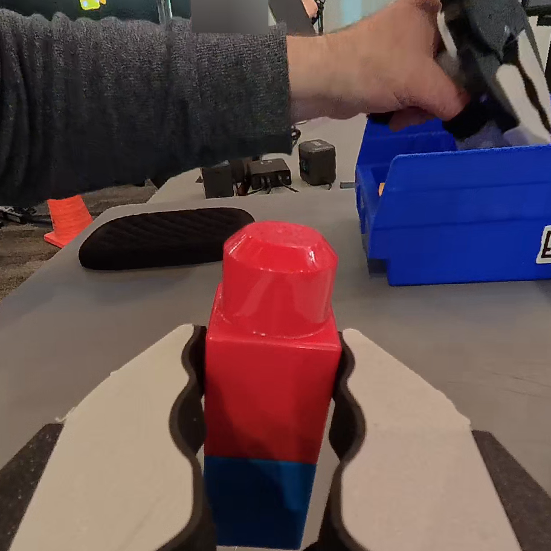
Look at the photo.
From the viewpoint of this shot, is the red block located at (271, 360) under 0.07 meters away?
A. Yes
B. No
B
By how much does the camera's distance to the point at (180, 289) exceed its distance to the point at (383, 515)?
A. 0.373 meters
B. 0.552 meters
A
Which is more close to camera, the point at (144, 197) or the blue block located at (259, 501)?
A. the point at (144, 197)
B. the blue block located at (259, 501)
B
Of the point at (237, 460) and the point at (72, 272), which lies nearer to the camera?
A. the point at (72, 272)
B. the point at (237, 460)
B
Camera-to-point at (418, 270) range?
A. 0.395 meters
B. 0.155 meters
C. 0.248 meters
A
